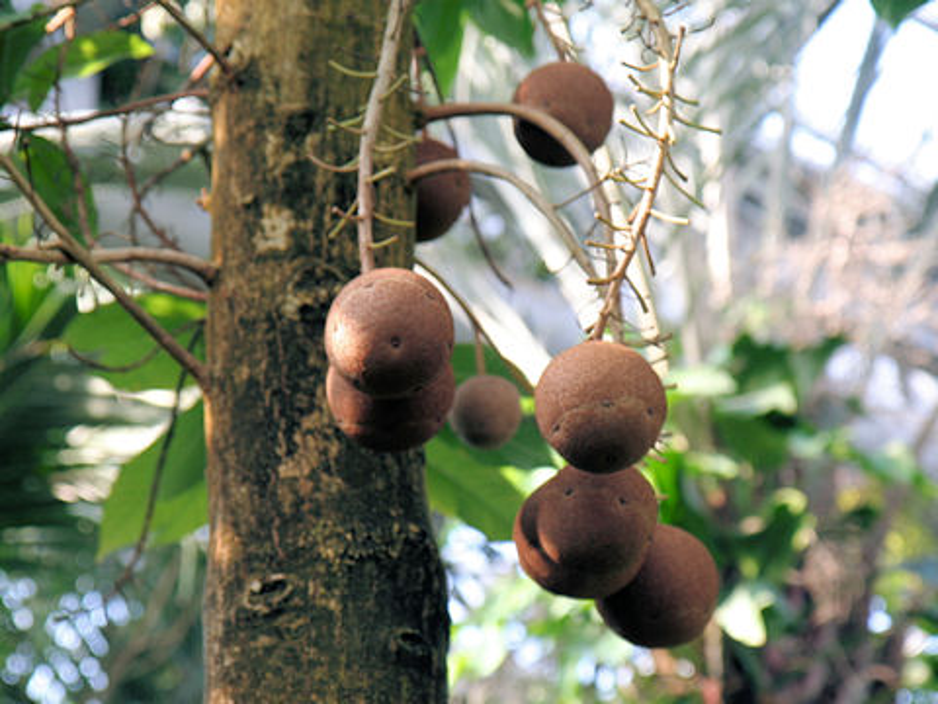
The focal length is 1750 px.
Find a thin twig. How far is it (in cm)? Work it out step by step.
Pixel: (524, 190)
Edge pixels: (432, 161), (595, 270)
Size in pixels = sqrt((595 - 432)**2 + (270 - 161)**2) = 196 px
Real size ~ 21.3 cm
Distance = focal length * real size / size in pixels = 1750 * 21.3 / 196 = 190.2 cm
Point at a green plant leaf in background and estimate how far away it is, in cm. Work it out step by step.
Pixel: (170, 491)
Edge pixels: (102, 556), (202, 407)
Size in pixels = sqrt((202 - 102)**2 + (556 - 407)**2) = 179 px
Real size ~ 27.2 cm
Distance = focal length * real size / size in pixels = 1750 * 27.2 / 179 = 265.9 cm
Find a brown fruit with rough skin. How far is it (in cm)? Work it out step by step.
Pixel: (587, 530)
Edge pixels: (522, 566), (653, 495)
Size in pixels = sqrt((653 - 522)**2 + (566 - 495)**2) = 149 px
Real size ~ 15.5 cm
Distance = focal length * real size / size in pixels = 1750 * 15.5 / 149 = 182.0 cm
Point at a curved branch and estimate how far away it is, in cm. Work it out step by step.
Pixel: (544, 126)
Edge pixels: (430, 106), (608, 202)
Size in pixels = sqrt((608 - 430)**2 + (202 - 106)**2) = 202 px
Real size ~ 23.6 cm
Distance = focal length * real size / size in pixels = 1750 * 23.6 / 202 = 204.5 cm
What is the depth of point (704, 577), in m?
1.938
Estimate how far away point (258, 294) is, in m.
2.090
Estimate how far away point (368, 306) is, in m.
1.745
